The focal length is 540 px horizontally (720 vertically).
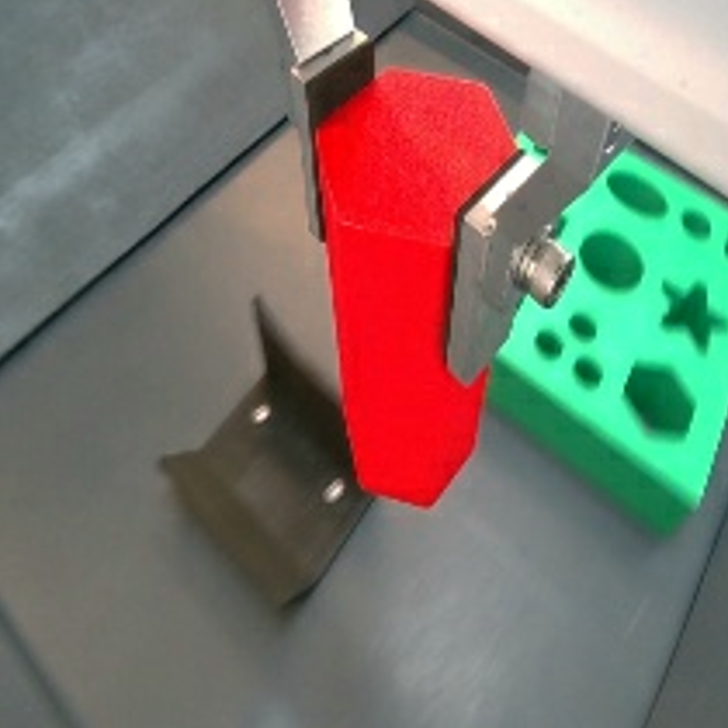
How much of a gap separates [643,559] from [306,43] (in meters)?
0.370

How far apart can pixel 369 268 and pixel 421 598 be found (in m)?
0.286

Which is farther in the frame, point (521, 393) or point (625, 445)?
point (521, 393)

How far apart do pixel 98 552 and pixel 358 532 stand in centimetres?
18.4

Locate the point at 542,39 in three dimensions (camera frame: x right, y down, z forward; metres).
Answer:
(0.024, -0.033, 0.072)

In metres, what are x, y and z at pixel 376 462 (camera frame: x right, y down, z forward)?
(0.004, 0.024, 0.174)

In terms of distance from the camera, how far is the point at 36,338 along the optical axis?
0.462 metres

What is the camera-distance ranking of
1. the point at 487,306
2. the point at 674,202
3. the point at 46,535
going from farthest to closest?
the point at 674,202 → the point at 46,535 → the point at 487,306

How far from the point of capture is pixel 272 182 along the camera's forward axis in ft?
1.795

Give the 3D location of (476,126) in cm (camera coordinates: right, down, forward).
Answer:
(2.8, -4.4, 13.3)

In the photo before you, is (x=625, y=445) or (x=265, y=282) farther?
(x=265, y=282)

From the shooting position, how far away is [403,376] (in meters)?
0.146

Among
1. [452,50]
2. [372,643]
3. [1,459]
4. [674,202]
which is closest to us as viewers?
[372,643]

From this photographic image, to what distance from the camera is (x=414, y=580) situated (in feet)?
1.232

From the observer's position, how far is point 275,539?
0.380 meters

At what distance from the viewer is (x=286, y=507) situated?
0.391 metres

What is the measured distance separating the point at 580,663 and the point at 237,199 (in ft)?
1.390

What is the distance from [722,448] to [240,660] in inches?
15.20

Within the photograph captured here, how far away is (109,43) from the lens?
495 millimetres

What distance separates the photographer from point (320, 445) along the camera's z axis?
41.2cm

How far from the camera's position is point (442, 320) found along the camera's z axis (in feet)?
0.424

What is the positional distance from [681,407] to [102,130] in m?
0.513

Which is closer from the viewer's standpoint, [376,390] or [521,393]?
[376,390]
